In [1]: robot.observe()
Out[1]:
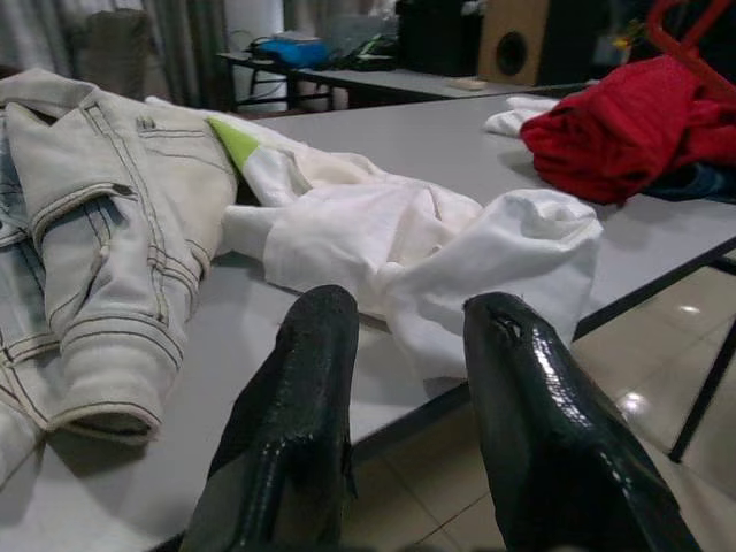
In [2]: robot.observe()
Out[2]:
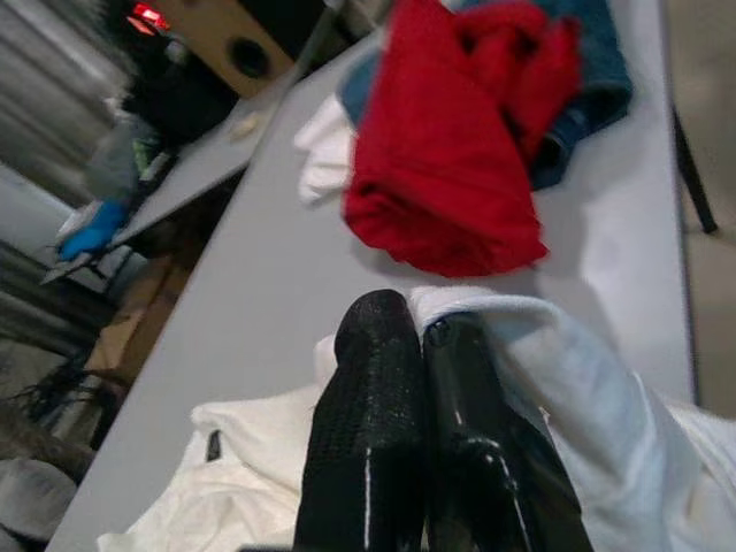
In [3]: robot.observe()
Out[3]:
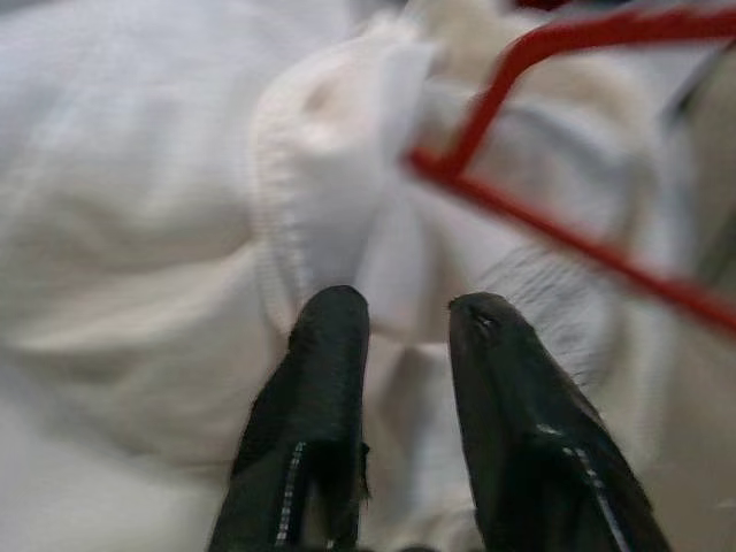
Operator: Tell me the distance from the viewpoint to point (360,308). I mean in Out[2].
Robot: Its depth is about 8.7 cm.
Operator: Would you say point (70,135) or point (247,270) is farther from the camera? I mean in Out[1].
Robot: It's point (247,270).
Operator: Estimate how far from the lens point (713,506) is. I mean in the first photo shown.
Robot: Looks like 93.1 cm.
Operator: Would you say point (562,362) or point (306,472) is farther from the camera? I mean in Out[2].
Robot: Point (562,362) lies farther out.
